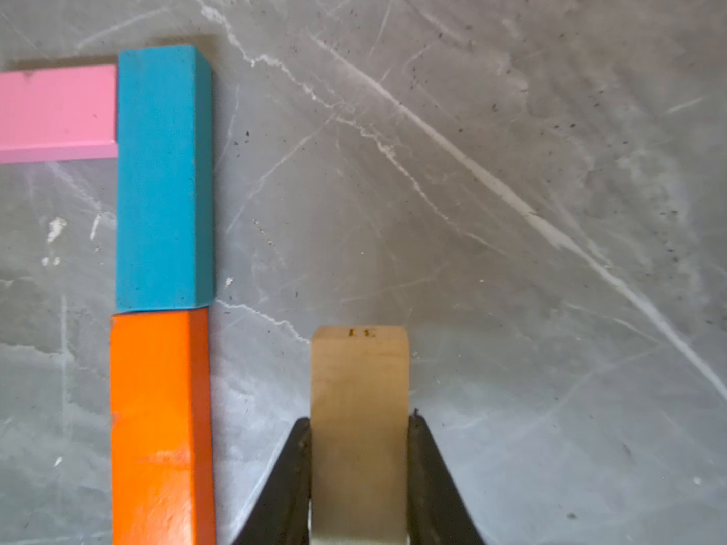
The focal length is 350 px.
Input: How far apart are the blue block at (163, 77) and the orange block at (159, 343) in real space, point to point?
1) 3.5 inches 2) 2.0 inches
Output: 1) 3.5 inches
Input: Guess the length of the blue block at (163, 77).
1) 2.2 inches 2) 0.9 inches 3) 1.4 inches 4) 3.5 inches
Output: 4) 3.5 inches
